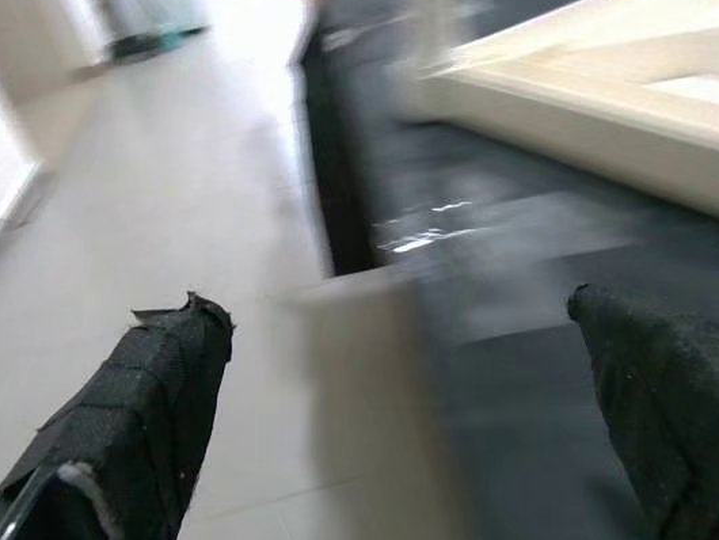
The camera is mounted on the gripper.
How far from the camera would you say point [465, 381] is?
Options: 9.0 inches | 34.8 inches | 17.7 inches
9.0 inches
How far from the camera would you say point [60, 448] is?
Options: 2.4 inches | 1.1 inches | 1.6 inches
2.4 inches
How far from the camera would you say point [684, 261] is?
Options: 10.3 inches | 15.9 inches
10.3 inches
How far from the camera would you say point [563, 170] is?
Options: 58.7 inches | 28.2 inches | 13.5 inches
13.5 inches
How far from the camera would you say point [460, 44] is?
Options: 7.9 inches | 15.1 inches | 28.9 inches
15.1 inches
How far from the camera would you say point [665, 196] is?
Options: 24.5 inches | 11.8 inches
11.8 inches
